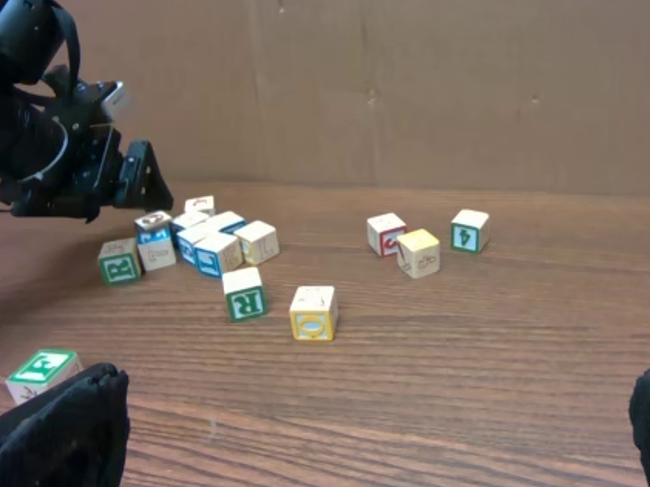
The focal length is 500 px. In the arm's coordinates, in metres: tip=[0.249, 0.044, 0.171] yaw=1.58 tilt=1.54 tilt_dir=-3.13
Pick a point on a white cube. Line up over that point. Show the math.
White cube: pixel (261, 248)
Where the gripper would land: below the image
Gap right in the image ~ -0.136 m
Gap up in the image ~ 0.348 m
Image right, in the arm's axes = (cos(yaw), sin(yaw)) = (cos(1.58), sin(1.58)) = (-0.009, 1.000)
Image up, in the arm's axes = (-sin(yaw), cos(yaw)) = (-1.000, -0.009)
Move = gap right * image right + gap up * image up = -0.136 * (-0.009, 1.000) + 0.348 * (-1.000, -0.009) = (-0.347, -0.139) m
Goal = tip + move = (0.249, 0.044) + (-0.347, -0.139) = (-0.098, -0.095) m
Distance to move = sqrt((-0.347)**2 + (-0.139)**2) = 0.374 m
Lined up before the move (within 0.02 m)? 0.374 >= 0.02, so no
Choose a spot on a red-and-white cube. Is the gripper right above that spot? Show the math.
Red-and-white cube: pixel (385, 226)
Where the gripper would land: below the image
Gap right in the image ~ -0.016 m
Gap up in the image ~ 0.354 m
Image right, in the arm's axes = (cos(yaw), sin(yaw)) = (cos(1.58), sin(1.58)) = (-0.009, 1.000)
Image up, in the arm's axes = (-sin(yaw), cos(yaw)) = (-1.000, -0.009)
Move = gap right * image right + gap up * image up = -0.016 * (-0.009, 1.000) + 0.354 * (-1.000, -0.009) = (-0.354, -0.019) m
Goal = tip + move = (0.249, 0.044) + (-0.354, -0.019) = (-0.105, 0.025) m
Distance to move = sqrt((-0.354)**2 + (-0.019)**2) = 0.355 m
Lined up (within 0.02 m)? 0.355 >= 0.02, so no
